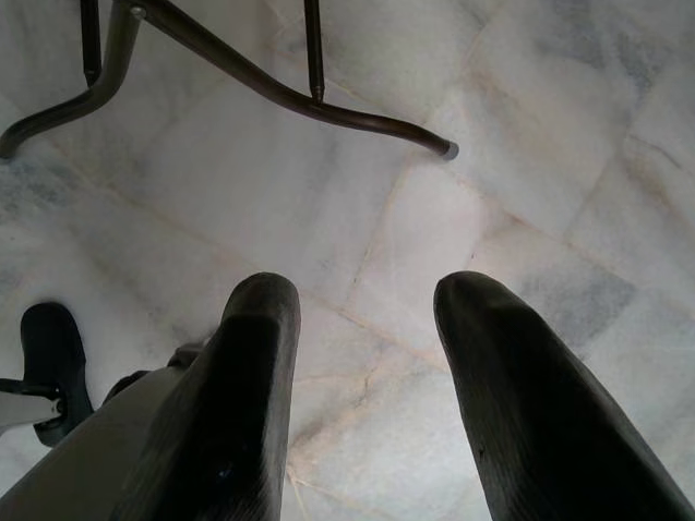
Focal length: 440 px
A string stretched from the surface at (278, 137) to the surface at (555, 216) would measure 42.4 cm.
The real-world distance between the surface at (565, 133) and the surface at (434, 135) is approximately 20.4 cm.
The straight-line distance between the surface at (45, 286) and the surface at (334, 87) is 49.5 cm.
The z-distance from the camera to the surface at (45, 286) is 61.3 cm.
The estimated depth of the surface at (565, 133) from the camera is 65.5 cm.
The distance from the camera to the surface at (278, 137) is 62.7 cm.
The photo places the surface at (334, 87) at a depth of 63.2 cm.
